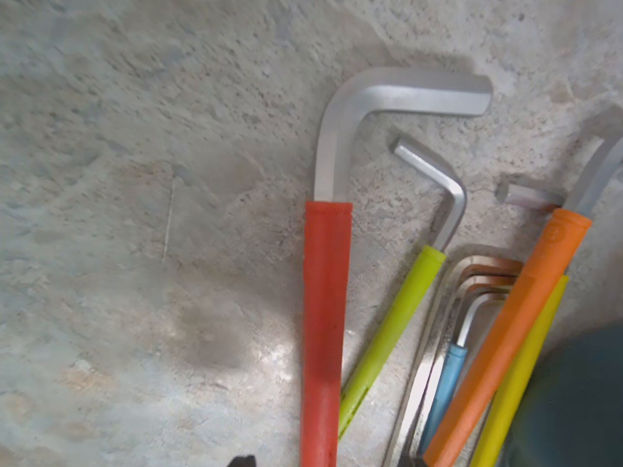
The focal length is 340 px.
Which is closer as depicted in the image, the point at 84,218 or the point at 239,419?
the point at 84,218

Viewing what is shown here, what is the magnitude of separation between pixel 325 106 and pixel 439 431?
4.43 inches

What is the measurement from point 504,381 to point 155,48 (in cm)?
15.9

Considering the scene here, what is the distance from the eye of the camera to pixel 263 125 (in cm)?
9.9

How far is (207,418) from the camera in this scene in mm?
118

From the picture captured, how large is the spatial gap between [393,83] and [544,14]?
52 millimetres

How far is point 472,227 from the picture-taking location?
116 millimetres

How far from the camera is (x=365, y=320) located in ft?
0.388

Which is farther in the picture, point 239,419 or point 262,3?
point 239,419

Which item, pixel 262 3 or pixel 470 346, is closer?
pixel 262 3

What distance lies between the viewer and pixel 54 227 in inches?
3.83

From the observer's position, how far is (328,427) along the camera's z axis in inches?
4.07

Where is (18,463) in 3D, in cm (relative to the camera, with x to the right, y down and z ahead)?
(-9.6, 7.1, 11.2)

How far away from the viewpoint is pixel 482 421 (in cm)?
14.0

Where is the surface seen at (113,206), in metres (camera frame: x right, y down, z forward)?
(-0.054, -0.006, 0.098)

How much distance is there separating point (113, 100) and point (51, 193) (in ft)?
0.093

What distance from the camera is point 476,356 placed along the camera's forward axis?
0.116 metres

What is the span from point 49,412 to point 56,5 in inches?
4.22

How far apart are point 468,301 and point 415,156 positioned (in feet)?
0.178

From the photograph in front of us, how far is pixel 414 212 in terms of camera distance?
111 mm

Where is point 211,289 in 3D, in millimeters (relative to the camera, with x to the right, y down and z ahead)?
(-31, 17, 108)
